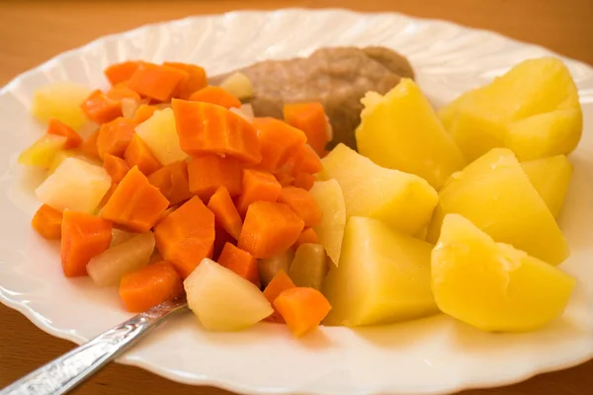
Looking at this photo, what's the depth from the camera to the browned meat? 39.6 centimeters
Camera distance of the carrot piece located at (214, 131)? 30.2 centimeters
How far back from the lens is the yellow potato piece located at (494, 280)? 25.9 centimeters
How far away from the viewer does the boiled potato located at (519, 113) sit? 33.7 centimeters
